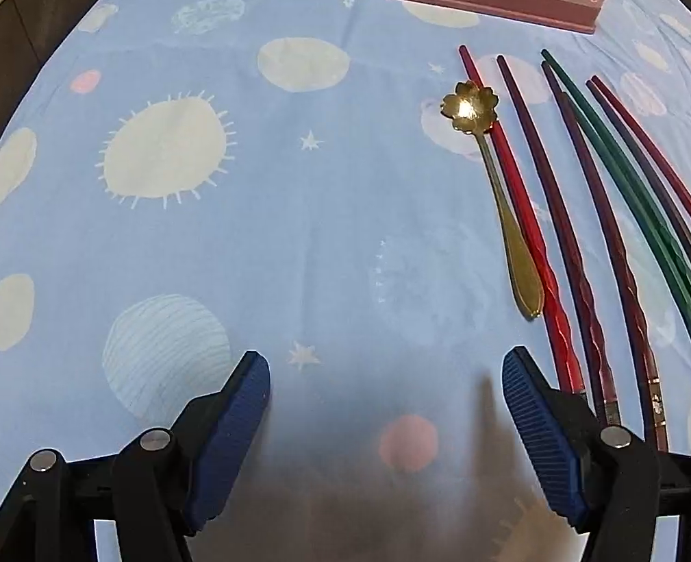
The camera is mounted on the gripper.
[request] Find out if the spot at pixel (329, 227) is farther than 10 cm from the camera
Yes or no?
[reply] Yes
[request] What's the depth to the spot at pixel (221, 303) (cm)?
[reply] The depth is 14.8 cm.
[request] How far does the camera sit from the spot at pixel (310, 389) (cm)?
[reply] Estimated at 13.7 cm.
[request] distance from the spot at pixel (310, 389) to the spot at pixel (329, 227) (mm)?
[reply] It's about 63 mm.
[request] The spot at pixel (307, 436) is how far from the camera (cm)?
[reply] Around 13.0 cm.
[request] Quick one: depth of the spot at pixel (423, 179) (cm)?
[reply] Maybe 17.5 cm.
